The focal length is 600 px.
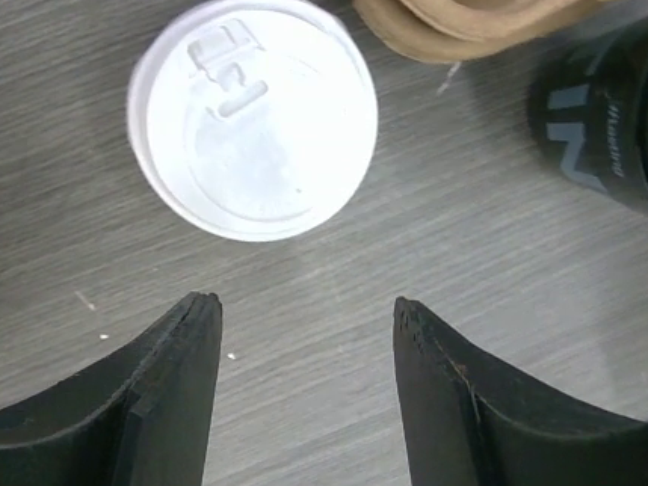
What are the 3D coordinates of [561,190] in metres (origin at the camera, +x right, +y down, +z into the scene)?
(0.111, -0.024, 0.277)

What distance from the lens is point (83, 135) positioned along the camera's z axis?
9.38 inches

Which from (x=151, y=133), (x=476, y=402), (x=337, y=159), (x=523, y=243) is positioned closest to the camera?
(x=476, y=402)

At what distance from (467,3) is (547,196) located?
11.2 centimetres

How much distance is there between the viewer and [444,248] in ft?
0.897

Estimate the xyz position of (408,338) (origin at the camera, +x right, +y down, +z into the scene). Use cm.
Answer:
(1.8, 2.0, 12.6)

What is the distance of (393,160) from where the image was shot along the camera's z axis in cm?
26.1

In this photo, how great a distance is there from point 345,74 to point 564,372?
0.190 metres

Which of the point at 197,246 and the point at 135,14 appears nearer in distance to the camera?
the point at 135,14

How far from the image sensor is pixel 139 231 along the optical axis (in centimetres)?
24.9

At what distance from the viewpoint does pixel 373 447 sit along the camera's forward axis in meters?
0.288

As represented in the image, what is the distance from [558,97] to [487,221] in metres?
0.065

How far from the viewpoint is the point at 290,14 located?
0.639 feet

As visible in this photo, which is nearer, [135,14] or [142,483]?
[142,483]

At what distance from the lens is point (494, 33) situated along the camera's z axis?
176 millimetres

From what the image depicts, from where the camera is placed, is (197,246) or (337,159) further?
(197,246)

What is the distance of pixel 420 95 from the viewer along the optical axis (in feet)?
0.845

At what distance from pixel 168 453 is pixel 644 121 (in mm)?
161

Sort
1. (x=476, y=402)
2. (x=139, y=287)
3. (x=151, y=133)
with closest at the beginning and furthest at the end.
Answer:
(x=476, y=402) → (x=151, y=133) → (x=139, y=287)

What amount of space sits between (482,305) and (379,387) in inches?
2.44

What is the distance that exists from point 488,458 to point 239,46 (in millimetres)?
162

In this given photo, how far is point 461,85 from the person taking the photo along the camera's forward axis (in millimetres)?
259

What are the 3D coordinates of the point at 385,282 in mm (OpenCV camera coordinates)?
(28, 18, 272)
